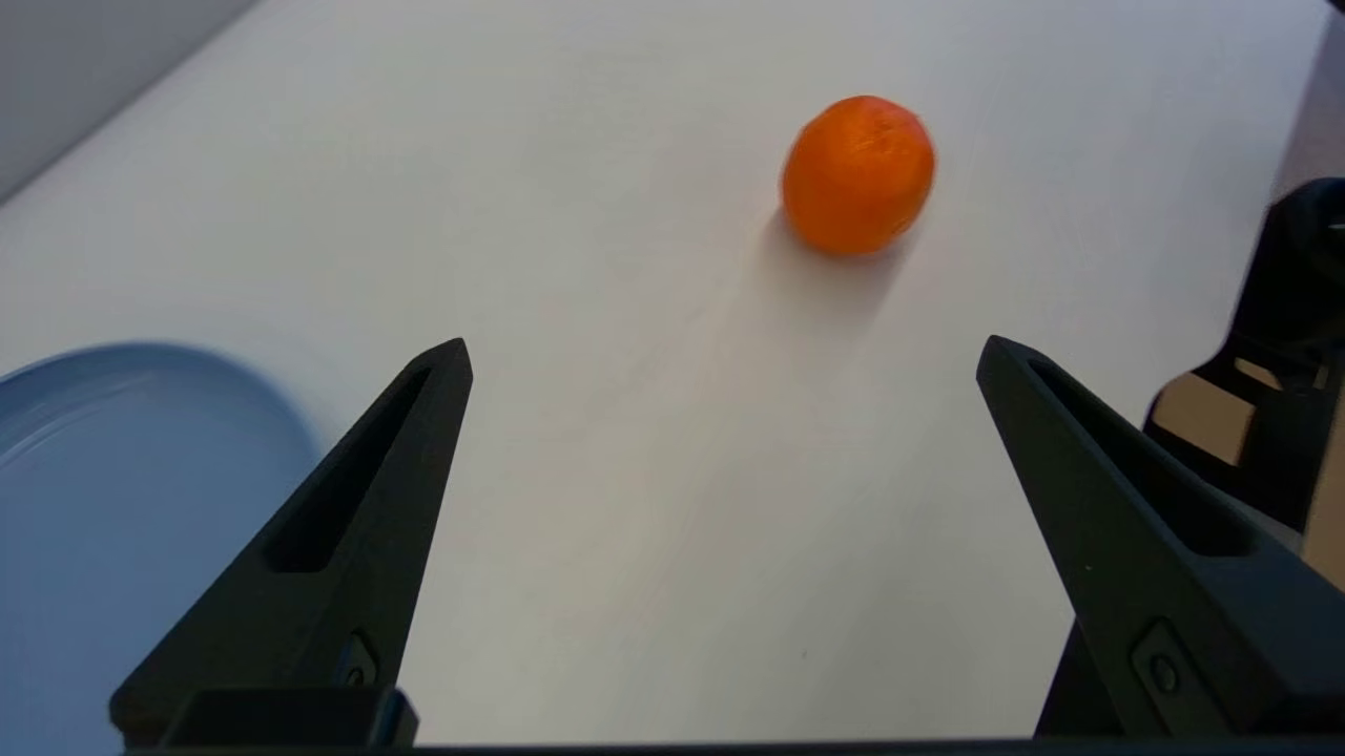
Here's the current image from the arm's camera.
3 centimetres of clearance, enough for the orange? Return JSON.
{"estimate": false}

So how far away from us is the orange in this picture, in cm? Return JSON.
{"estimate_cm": 31.5}

